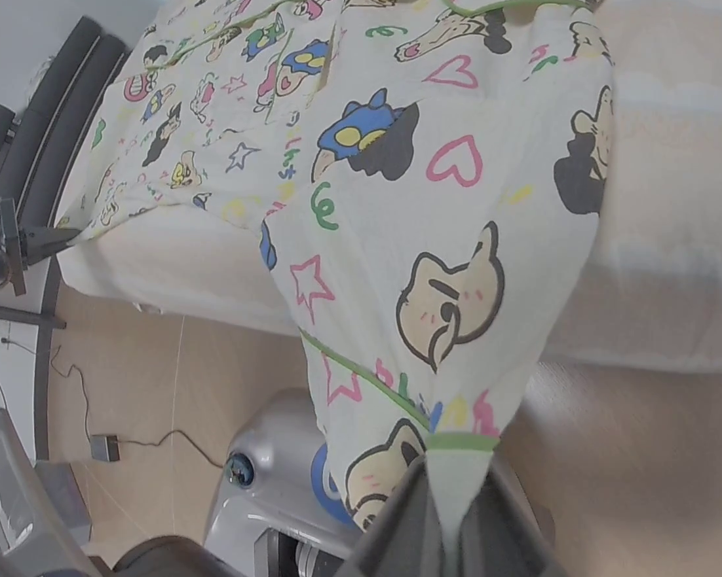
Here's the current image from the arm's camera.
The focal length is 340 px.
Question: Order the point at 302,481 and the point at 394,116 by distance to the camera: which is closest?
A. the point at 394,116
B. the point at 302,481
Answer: A

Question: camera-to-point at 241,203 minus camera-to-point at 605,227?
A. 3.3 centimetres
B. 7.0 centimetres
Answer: B

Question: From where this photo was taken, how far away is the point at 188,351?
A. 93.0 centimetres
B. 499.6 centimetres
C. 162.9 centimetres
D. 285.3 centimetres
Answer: A

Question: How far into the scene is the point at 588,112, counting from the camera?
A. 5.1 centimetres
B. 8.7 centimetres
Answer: B

